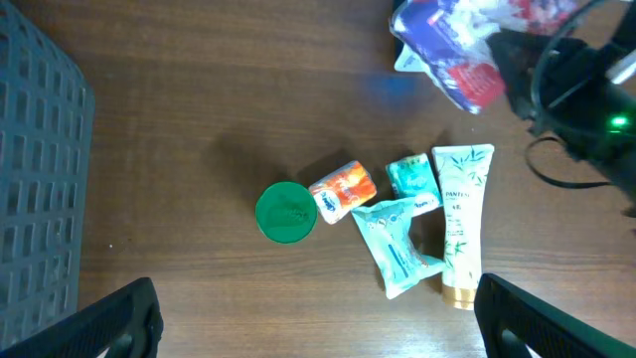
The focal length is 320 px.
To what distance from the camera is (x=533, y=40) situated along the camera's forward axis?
30.9 centimetres

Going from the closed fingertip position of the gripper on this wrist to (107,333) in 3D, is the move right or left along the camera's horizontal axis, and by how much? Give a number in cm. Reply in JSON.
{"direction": "left", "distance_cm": 5.0}

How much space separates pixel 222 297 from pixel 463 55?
1.309ft

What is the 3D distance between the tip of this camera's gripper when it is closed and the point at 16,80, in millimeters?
302

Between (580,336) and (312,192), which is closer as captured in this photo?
(580,336)

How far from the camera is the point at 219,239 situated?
0.411 meters

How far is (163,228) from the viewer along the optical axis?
402mm

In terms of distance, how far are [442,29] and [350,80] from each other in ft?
0.475

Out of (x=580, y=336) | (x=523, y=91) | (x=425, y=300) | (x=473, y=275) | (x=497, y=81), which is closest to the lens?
(x=580, y=336)

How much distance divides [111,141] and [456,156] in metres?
0.441

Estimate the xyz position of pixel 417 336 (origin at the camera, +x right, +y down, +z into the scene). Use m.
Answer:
(0.135, 0.215, 0.441)

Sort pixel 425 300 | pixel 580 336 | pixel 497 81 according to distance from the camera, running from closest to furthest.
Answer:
pixel 580 336, pixel 497 81, pixel 425 300

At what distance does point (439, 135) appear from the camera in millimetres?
457

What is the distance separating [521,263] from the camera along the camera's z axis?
46.6 centimetres

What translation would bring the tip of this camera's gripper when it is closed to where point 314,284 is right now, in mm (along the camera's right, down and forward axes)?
(-6, 104, 330)

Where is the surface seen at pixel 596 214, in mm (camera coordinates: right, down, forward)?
(422, 52, 487)

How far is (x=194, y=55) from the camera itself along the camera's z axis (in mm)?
416

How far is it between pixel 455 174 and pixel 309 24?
11.04 inches

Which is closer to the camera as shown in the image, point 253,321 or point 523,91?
point 523,91

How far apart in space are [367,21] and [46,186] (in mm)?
424

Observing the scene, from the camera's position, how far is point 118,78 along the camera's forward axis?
1.319ft

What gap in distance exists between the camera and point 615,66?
0.254m

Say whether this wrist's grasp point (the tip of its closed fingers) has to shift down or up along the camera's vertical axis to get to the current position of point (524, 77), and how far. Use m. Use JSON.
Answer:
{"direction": "up", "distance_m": 0.132}

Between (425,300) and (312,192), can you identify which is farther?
(425,300)

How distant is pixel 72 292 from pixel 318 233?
0.299 m

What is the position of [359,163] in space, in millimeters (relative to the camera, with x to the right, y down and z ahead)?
(54, -22, 442)

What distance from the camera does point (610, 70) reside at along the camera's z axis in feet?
0.842
